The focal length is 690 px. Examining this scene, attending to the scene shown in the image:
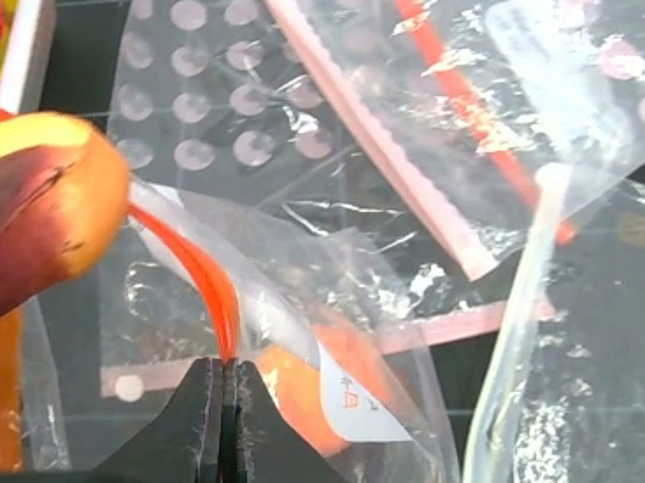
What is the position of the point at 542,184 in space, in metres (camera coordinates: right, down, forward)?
(0.126, -0.032, 0.420)

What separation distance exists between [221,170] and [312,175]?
0.193 feet

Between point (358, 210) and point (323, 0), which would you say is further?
point (323, 0)

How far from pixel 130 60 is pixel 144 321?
190mm

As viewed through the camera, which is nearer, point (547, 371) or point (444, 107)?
point (547, 371)

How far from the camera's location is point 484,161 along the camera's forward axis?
1.396ft

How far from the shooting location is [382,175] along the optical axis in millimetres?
437

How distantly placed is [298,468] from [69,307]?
344 mm

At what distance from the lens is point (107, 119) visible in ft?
1.481

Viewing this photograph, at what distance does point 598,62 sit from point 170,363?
1.021ft

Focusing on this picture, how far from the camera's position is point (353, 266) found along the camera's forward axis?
407 millimetres

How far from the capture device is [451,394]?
15.02 inches

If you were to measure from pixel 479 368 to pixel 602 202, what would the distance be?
4.77 inches

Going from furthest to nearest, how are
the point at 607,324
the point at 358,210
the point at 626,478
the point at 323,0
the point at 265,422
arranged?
the point at 323,0, the point at 358,210, the point at 607,324, the point at 626,478, the point at 265,422

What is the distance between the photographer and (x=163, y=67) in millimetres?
482

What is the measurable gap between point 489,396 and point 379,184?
0.473ft

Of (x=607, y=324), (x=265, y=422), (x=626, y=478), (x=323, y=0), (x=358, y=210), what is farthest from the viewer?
(x=323, y=0)

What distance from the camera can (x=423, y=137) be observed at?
42.7 centimetres

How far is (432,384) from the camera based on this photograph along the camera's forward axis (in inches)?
14.93

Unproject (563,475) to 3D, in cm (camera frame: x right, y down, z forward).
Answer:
(12.3, 12.0, 35.8)

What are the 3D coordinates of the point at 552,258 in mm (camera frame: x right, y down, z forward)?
(128, 10, 403)

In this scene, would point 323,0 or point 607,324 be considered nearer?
point 607,324

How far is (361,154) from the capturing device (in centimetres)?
44.9
